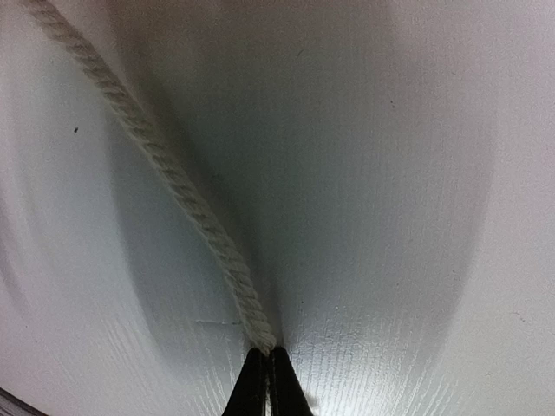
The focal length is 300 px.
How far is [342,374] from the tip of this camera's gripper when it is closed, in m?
0.028

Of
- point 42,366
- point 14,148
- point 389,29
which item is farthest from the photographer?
point 42,366

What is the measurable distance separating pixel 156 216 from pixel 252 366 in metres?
0.052

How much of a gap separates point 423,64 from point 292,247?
5.8 cm

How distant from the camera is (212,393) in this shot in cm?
10.7

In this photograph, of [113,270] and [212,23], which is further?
[113,270]

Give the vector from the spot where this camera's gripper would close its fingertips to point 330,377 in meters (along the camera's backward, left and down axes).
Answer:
(-0.002, -0.022, 0.009)

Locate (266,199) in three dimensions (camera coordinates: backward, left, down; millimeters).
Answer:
(-76, 1, -2)

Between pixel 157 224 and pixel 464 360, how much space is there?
0.395 ft

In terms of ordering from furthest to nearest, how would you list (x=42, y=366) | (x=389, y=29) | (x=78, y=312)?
(x=42, y=366) > (x=78, y=312) > (x=389, y=29)

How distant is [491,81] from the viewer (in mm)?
58

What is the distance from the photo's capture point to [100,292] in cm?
9.6

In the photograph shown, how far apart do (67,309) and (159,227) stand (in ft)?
0.231

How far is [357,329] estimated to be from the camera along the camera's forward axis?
87 mm

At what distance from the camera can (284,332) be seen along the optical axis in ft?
0.295

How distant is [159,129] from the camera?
0.073m

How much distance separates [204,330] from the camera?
0.094 metres

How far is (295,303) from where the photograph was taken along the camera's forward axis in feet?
0.281

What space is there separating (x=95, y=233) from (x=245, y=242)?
52mm

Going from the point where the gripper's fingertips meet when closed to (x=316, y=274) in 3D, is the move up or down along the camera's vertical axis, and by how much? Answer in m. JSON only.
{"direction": "up", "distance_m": 0.034}

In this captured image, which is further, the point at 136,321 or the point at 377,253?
the point at 136,321

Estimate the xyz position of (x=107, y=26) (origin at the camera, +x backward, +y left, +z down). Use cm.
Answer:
(-6.5, 4.6, -5.2)

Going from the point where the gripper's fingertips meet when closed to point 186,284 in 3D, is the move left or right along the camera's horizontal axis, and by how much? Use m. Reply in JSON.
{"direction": "left", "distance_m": 0.026}

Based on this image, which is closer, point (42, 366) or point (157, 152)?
point (157, 152)

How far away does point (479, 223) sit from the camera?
71 mm

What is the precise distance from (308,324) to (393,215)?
42 millimetres

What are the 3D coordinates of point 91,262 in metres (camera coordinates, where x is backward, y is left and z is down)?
(-0.091, 0.064, 0.019)
